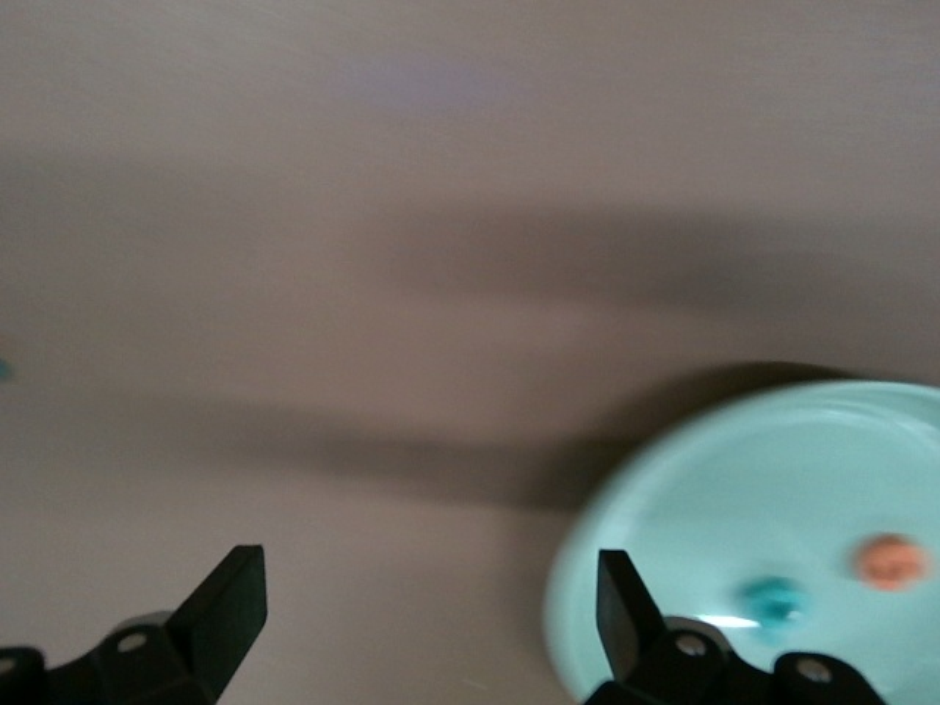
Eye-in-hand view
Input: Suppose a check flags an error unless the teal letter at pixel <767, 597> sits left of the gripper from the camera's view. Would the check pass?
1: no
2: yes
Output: 1
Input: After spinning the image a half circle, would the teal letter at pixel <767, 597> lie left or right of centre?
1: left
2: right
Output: 1
